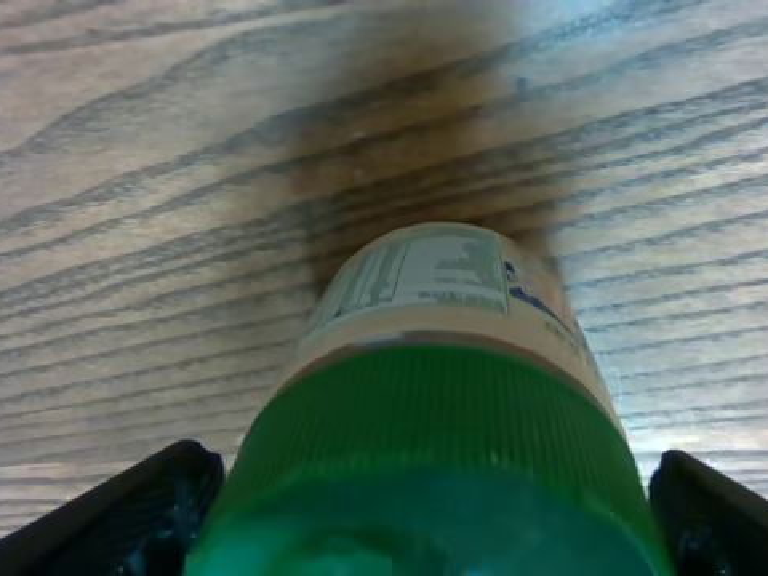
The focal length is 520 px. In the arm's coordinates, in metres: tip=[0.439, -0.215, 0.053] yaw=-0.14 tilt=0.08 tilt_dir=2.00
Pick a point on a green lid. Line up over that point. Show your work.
Green lid: pixel (431, 432)
Spot straight below the gripper: (437, 337)
Gap right in the picture: about 0.001 m
Gap up in the picture: about 0.028 m (as if seen from straight overhead; perspective puts the point's pixel below the landing spot)
Picture right, in the arm's axes = (cos(yaw), sin(yaw)) = (cos(-0.14), sin(-0.14)) = (0.990, -0.140)
Picture up, in the arm's axes = (-sin(yaw), cos(yaw)) = (0.140, 0.990)
Move = gap right * picture right + gap up * picture up = 0.001 * (0.990, -0.140) + 0.028 * (0.140, 0.990) = (0.005, 0.028) m
New position = tip + move = (0.439, -0.215) + (0.005, 0.028) = (0.444, -0.187) m
Distance to move = sqrt(0.005^2 + 0.028^2) = 0.028 m
Lined up to begin with (within 0.02 m)? 0.028 >= 0.02, so no
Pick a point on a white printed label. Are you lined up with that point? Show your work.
White printed label: pixel (428, 277)
Spot straight below the gripper: (437, 337)
Gap right in the picture: about -0.002 m
Gap up in the picture: about 0.033 m
Picture right, in the arm's axes = (cos(yaw), sin(yaw)) = (cos(-0.14), sin(-0.14)) = (0.990, -0.140)
Picture up, in the arm's axes = (-sin(yaw), cos(yaw)) = (0.140, 0.990)
Move = gap right * picture right + gap up * picture up = -0.002 * (0.990, -0.140) + 0.033 * (0.140, 0.990) = (0.003, 0.033) m
New position = tip + move = (0.439, -0.215) + (0.003, 0.033) = (0.442, -0.182) m
Distance to move = sqrt(0.003^2 + 0.033^2) = 0.033 m
Lined up (within 0.02 m)? 0.033 >= 0.02, so no
